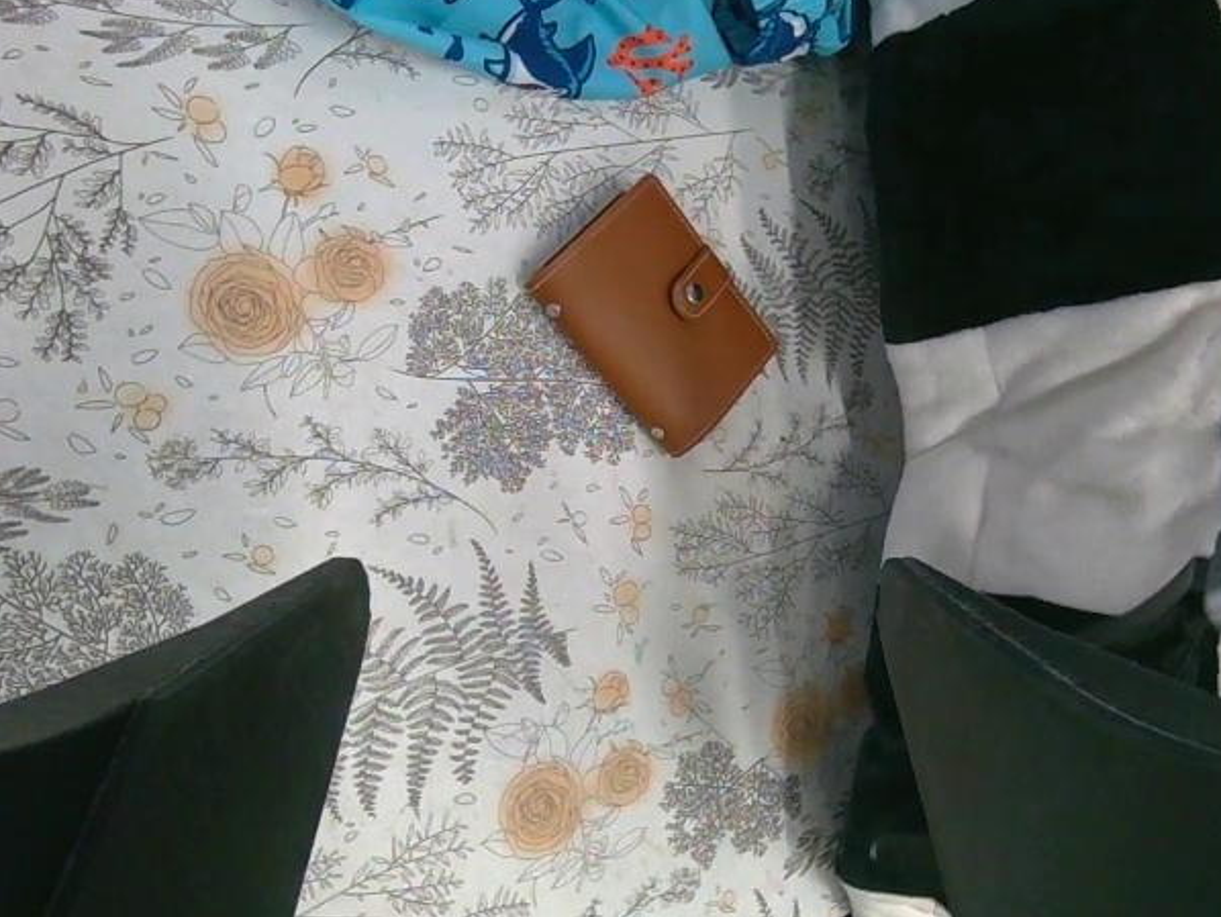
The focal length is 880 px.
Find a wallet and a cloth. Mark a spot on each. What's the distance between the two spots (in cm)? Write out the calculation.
Wallet: at (638, 293), depth ≈ 38.5 cm
Cloth: at (601, 25), depth ≈ 38.8 cm
Offset across the image ≈ 12.1 cm
Depth offset = 38.8 - 38.5 = 0.3 cm
Straight-line distance = √(offset across the image² + depth offset²) = √(12.1² + 0.3²) = 12.1 cm
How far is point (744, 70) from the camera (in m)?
0.445
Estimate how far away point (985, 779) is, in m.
0.105
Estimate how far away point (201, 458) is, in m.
0.314
